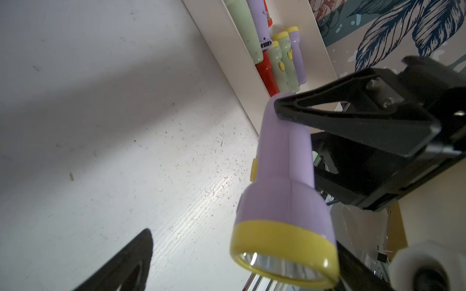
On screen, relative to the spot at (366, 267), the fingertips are higher.
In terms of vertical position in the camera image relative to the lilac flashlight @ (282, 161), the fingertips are further down.
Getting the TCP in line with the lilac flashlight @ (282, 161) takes 29 mm right and 38 mm up.
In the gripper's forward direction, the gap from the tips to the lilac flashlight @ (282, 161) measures 15 mm.
